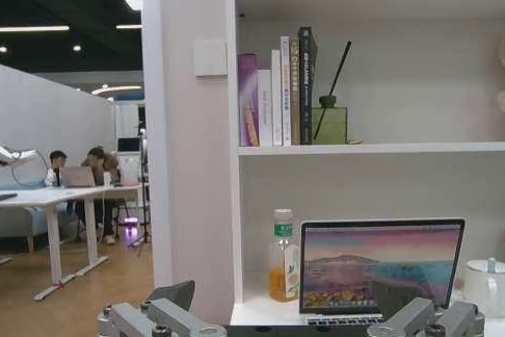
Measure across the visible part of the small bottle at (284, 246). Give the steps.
True size: about 20.3 cm
Opposite edges: (284, 209), (284, 301)
Size in the image = 301 - 209 = 92 px
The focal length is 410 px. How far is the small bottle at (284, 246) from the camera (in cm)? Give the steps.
Distance = focal length * true size / size in the image = 410 * 20.3 / 92 = 90.5 cm
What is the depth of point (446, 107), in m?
1.09
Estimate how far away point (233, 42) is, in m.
0.84
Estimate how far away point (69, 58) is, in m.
6.33
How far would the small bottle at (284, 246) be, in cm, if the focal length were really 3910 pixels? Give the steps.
Distance = focal length * true size / size in the image = 3910 * 20.3 / 92 = 862.8 cm
